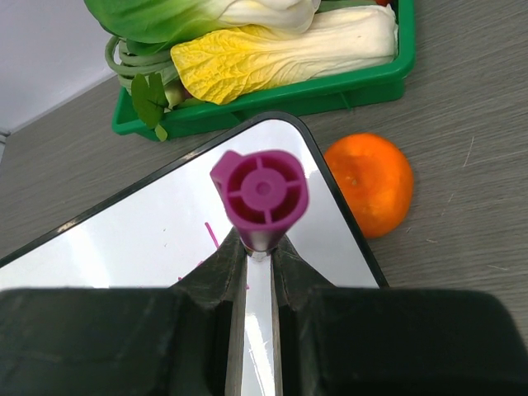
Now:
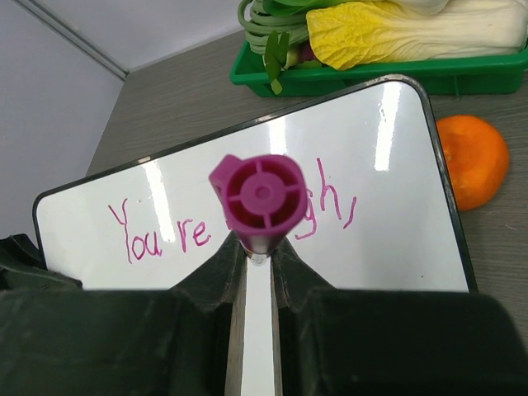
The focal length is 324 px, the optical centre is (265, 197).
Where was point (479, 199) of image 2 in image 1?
[394, 221]
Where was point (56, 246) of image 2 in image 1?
out of view
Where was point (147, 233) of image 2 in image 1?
hidden
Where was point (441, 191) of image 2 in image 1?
[349, 235]
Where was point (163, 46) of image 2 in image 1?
[43, 100]
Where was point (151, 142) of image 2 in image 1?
[46, 212]
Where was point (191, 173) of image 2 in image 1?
[60, 270]
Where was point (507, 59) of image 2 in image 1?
[384, 69]
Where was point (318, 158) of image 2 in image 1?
[204, 224]
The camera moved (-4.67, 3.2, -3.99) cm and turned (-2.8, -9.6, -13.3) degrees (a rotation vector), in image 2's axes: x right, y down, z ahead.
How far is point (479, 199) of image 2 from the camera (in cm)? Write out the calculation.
Match in image 1: (394, 221)
Lens distortion: small
Without the rotation = (394, 221) rotated by (2.8, 9.6, 13.3) degrees = (453, 245)
Shift in y = 245 - 199 = 46 px
Pixels from centre = 245 - 197 = 48 px
Depth = (focal length * move down - pixels from centre * move ahead) / shift = (324 * 3.2 - 48 * (-3.99)) / 46 = (1036.8 - (-191.52)) / 46 = 1228.32 / 46 = 26.7 cm
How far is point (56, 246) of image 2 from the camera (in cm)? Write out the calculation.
Match in image 1: out of view, so can't triangulate
Depth ≈ 35.8 cm
